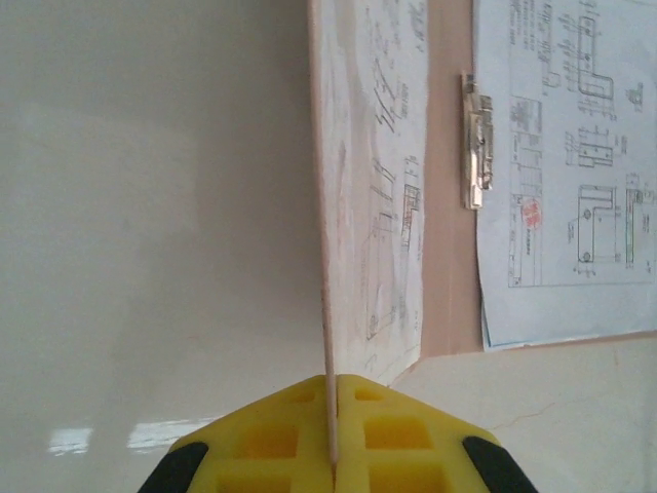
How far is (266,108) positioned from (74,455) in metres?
0.214

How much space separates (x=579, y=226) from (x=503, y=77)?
0.447ft

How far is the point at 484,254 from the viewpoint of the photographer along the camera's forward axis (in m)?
0.295

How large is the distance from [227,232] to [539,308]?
0.803 feet

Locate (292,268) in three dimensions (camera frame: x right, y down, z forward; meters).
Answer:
(-0.022, 0.014, 0.245)

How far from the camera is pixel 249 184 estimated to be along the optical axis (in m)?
0.237

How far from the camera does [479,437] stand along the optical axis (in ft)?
0.208

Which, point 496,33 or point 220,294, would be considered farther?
point 496,33

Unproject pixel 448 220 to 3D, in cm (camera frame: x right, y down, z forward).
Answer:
(8.4, -1.8, 28.3)

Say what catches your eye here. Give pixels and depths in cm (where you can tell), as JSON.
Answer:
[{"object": "printed sheet", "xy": [386, 155]}, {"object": "folder", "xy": [453, 256], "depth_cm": 28.5}, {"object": "metal clip", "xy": [475, 145], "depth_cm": 28.9}]

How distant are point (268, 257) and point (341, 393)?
0.167m

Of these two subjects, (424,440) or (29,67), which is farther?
(29,67)

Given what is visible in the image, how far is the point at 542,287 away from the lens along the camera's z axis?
0.316 meters

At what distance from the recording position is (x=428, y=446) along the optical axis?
6.4 centimetres

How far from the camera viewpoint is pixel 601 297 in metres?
0.338

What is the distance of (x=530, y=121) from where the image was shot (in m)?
0.311

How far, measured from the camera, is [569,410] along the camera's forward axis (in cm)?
32.5

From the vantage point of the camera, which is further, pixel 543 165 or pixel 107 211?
pixel 543 165
